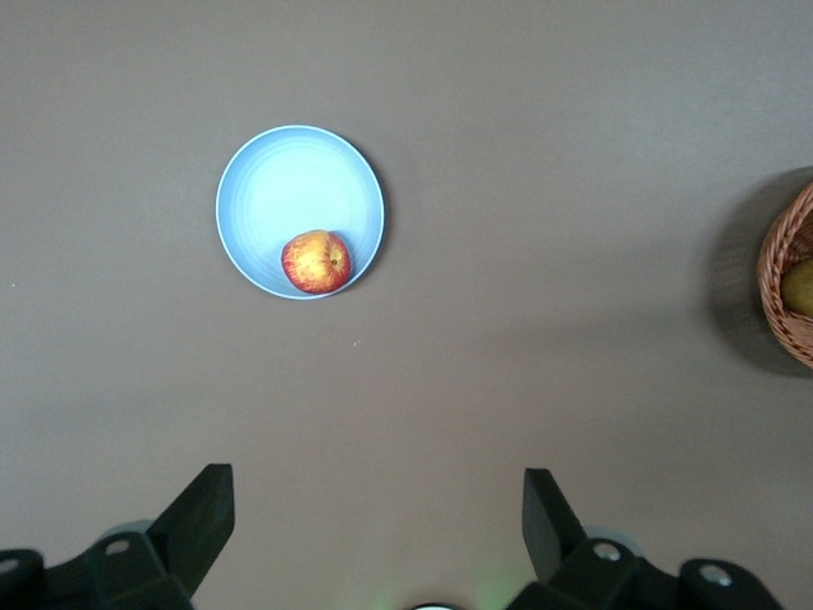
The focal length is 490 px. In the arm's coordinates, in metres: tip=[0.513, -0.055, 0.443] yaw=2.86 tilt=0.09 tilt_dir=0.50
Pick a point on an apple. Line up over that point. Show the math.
Apple: at (314, 257)
Spot straight below the gripper: (425, 306)
Error right in the image ≈ -0.117 m
Error up in the image ≈ 0.066 m
Image right, in the arm's axes = (cos(yaw), sin(yaw)) = (cos(2.86), sin(2.86)) = (-0.961, 0.278)
Image up, in the arm's axes = (-sin(yaw), cos(yaw)) = (-0.278, -0.961)
Move = error right × image right + error up × image up = -0.117 × (-0.961, 0.278) + 0.066 × (-0.278, -0.961) = (0.094, -0.096) m
Goal = tip + move = (0.513, -0.055) + (0.094, -0.096) = (0.607, -0.151) m
Length of the move = √(0.094² + (-0.096)²) = 0.134 m
Lined up before the move (within 0.02 m)? 0.134 ≥ 0.02, so no
